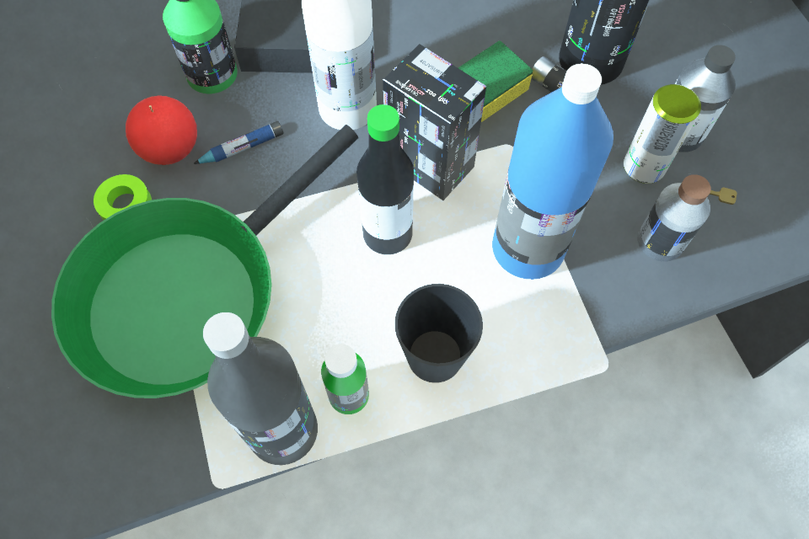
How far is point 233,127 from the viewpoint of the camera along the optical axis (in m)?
1.000

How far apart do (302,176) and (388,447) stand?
71.4 centimetres

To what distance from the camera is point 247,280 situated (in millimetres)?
905

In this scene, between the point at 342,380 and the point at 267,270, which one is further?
the point at 267,270

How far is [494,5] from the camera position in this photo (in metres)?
1.088

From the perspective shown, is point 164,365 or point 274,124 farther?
point 274,124

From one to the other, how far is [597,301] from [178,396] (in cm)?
48.4

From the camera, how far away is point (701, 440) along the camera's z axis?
1.459 metres

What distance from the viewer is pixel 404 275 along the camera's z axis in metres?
0.912

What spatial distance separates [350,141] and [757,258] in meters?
0.501

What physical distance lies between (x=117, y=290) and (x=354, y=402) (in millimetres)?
317

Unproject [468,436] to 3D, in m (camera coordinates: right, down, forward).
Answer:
(0.120, 0.315, 1.462)

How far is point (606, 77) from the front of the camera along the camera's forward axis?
101.7 cm

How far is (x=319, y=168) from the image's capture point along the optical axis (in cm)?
90.4

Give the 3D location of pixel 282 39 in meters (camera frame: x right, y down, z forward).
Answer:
(-0.157, -0.297, 1.001)

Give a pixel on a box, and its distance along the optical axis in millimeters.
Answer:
(436, 118), 820 millimeters

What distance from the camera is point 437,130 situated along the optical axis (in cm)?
83.5

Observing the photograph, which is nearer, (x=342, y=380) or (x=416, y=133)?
(x=342, y=380)

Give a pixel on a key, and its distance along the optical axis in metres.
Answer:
[725,195], 0.954 metres
